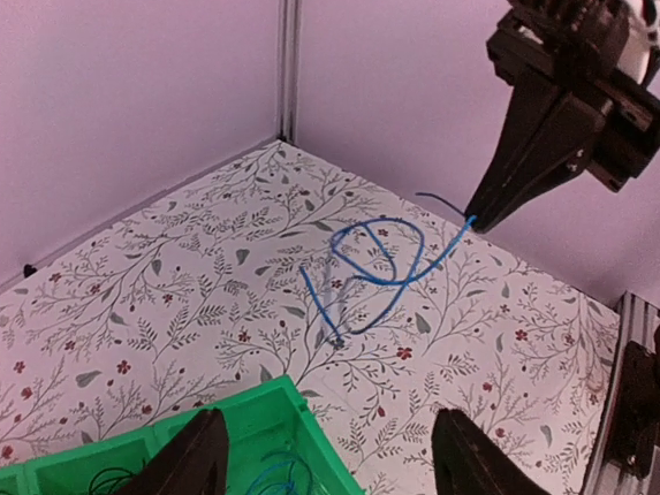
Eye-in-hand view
Q: I'd like the distance from the camera to the point at [602, 18]. Measure in cm.
A: Looks like 8 cm.
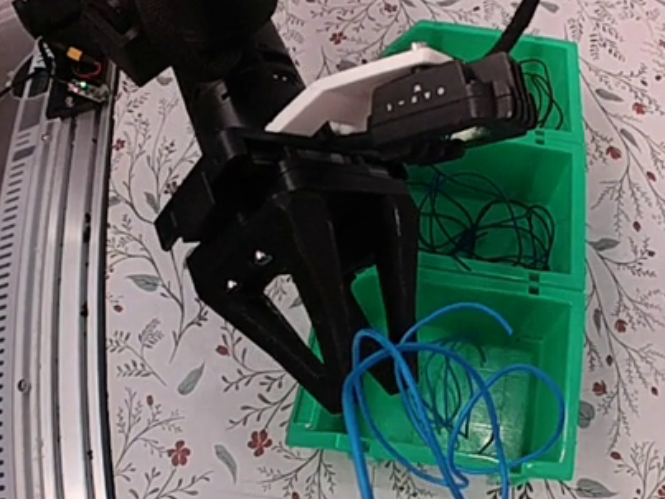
Q: I'd like the distance from the camera to the point at [649, 260]. Measure in cm.
A: Looks like 42 cm.
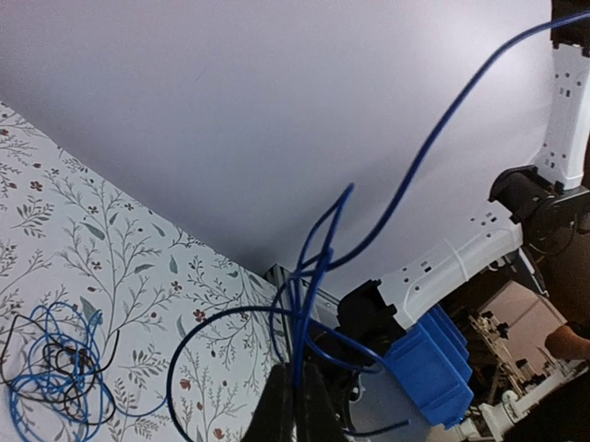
Q: I'd like the distance from the camera to the point at [120, 333]. Measure in cm.
A: Looks like 25 cm.
